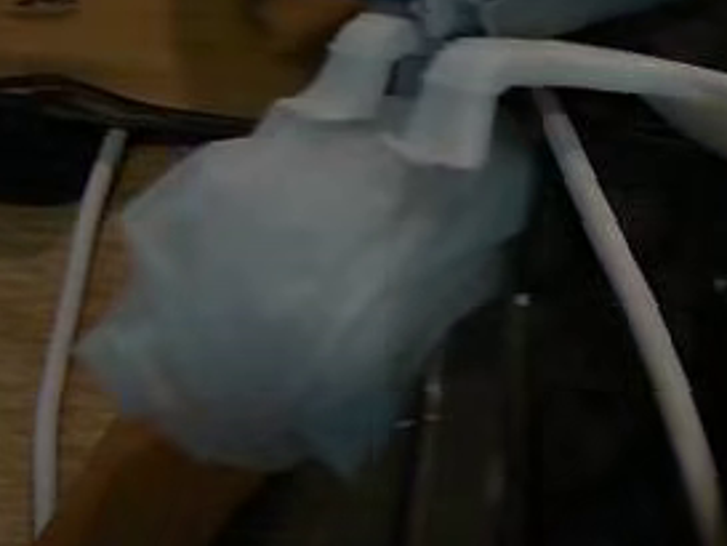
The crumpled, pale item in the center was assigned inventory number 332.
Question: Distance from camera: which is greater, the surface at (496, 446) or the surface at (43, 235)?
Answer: the surface at (43, 235)

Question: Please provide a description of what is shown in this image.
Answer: A blurry, dimly lit view shows a crumpled, pale blue, translucent item beneath two white fittings, with white tube-like strips on either side and brown and dark surfaces behind.

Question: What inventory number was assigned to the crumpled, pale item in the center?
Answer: Number 332

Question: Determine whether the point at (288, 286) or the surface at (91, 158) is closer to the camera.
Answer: the point at (288, 286)

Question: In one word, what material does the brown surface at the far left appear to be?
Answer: Wood

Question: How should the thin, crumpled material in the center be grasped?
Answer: Gently, by a gathered fold.

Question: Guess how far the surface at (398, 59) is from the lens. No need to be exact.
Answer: about 99 mm

